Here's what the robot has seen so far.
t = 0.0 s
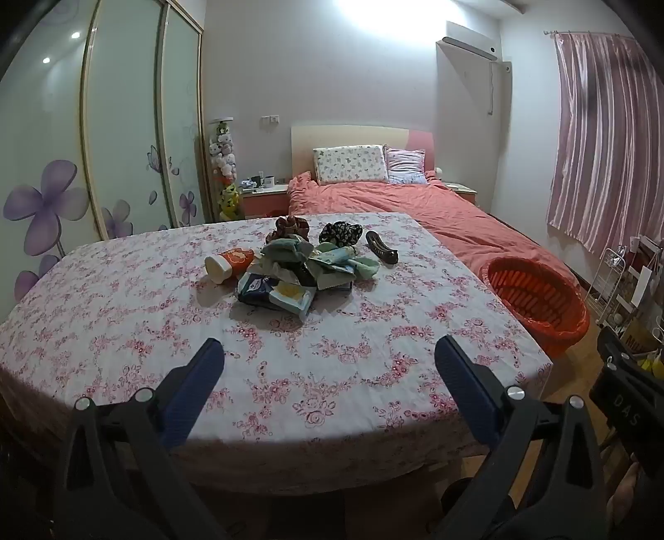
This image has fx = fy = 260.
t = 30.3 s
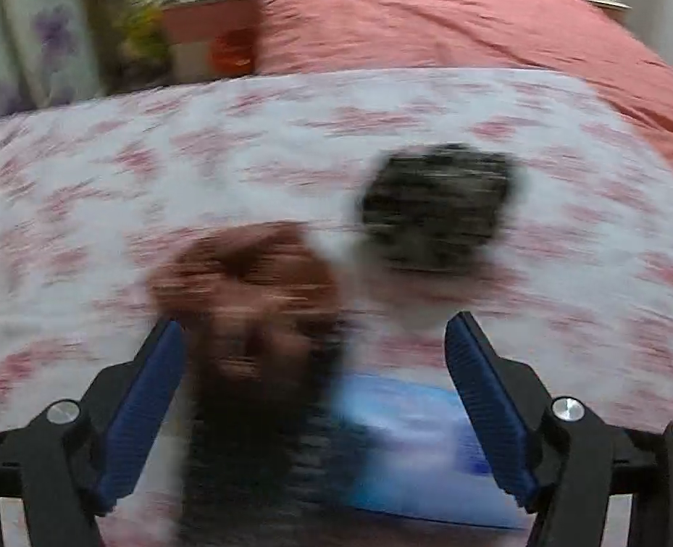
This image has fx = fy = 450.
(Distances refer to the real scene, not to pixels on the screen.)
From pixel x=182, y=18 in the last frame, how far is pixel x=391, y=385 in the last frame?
1926 mm
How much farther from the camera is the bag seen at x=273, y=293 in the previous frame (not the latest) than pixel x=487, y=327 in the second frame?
133 mm
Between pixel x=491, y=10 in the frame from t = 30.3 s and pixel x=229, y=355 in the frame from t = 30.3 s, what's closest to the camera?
pixel x=229, y=355 in the frame from t = 30.3 s
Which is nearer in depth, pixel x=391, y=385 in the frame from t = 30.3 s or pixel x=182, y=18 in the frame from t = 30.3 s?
pixel x=391, y=385 in the frame from t = 30.3 s
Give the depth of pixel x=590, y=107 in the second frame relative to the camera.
336 mm
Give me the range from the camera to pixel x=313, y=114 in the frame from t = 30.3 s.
311 mm
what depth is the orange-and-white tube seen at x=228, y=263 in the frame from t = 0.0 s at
368 mm
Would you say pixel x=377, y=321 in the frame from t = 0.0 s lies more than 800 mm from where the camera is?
nope
